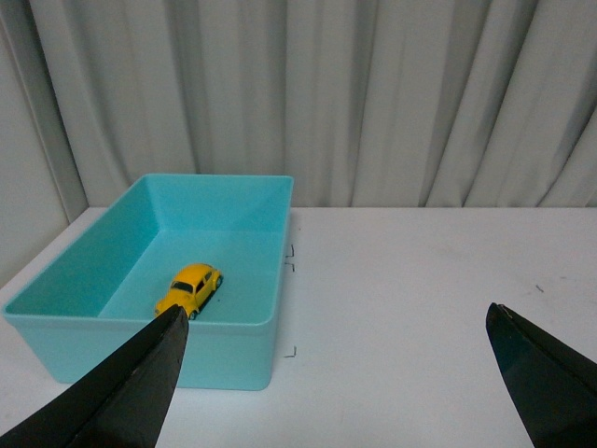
The z-distance from the camera to the spot at pixel column 384, row 224 is 66.5 centimetres.
The z-distance from the camera to the grey curtain near column 374, row 92 is 56.6 centimetres.
The z-distance from the camera to the white table near column 429, row 309 is 48.0 centimetres.
